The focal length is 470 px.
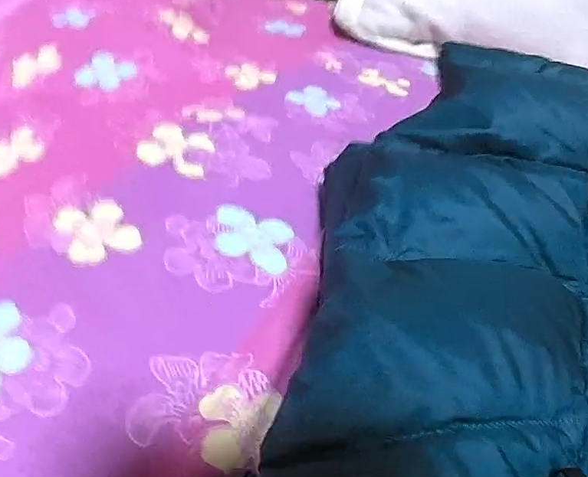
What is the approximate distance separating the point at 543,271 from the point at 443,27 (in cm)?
40.0

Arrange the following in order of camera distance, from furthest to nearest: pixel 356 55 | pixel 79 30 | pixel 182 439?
pixel 356 55, pixel 79 30, pixel 182 439

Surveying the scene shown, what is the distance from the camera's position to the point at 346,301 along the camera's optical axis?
0.121m

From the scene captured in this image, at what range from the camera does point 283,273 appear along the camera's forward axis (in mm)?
198

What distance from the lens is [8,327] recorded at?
0.155 meters

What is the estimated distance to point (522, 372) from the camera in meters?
0.097

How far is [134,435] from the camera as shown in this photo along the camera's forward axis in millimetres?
137

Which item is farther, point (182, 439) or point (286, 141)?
point (286, 141)

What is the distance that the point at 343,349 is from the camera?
0.357 feet

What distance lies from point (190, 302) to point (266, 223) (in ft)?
0.187

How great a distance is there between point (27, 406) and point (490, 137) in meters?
0.185

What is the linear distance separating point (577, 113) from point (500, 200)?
0.066 meters

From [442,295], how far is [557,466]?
2.06 inches

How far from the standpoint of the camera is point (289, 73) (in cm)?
34.6

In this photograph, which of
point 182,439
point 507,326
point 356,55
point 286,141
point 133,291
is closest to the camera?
point 507,326

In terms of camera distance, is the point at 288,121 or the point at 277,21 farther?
the point at 277,21

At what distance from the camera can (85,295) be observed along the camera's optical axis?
0.563ft

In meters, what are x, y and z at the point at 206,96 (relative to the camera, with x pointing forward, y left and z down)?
(0.294, 0.059, -0.093)

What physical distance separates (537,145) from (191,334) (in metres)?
0.144

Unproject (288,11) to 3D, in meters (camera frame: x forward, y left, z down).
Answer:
(0.469, 0.019, -0.246)

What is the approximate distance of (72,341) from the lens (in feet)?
0.515

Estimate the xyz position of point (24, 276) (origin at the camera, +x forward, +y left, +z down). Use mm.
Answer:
(173, 113, 8)

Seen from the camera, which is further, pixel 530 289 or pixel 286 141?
pixel 286 141
